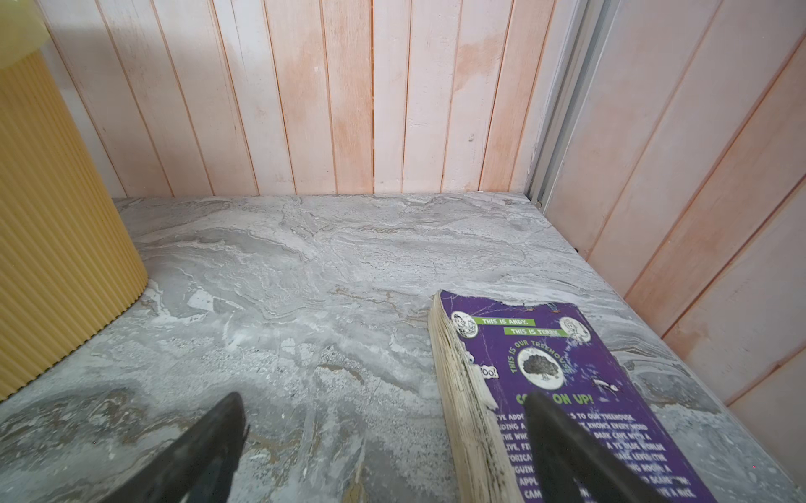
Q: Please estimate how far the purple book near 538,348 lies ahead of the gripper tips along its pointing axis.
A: ~9.0 cm.
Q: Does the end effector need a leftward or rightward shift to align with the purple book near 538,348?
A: Right.
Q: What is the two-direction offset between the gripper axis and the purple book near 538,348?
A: Right 11.6 cm; down 6.8 cm.
